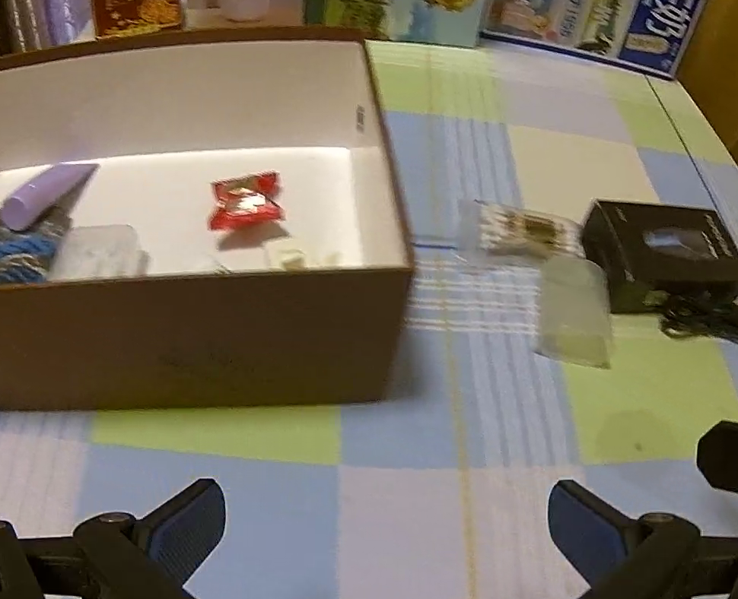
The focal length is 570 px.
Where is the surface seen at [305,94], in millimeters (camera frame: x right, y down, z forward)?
(-50, -161, 424)

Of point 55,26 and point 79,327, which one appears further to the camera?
point 55,26

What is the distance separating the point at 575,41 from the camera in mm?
630

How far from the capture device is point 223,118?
17.00 inches

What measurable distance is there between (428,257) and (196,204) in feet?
0.59

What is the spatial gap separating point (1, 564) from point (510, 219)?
389mm

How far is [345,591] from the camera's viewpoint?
256 mm

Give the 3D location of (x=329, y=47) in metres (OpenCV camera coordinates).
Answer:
(-0.030, -0.188, 0.392)

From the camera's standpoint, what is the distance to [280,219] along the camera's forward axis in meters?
0.38

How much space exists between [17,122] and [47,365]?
25.7 cm

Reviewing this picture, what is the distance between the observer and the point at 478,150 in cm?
49.4

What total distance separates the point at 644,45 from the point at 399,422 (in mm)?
602

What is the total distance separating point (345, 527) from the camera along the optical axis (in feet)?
0.91

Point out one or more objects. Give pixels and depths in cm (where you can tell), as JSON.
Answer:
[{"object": "brown box", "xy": [121, 343], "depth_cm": 25.5}, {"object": "clear plastic case", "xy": [102, 251]}, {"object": "dark cord", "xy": [710, 324]}, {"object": "clear bag", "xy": [577, 316]}, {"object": "lilac tube", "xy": [49, 194], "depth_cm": 37.1}, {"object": "black carton", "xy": [665, 255], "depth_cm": 37.2}]

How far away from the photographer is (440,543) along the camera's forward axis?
0.906 ft

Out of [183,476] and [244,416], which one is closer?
[183,476]

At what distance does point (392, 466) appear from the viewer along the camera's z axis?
303 millimetres

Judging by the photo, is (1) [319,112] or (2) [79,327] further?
(1) [319,112]
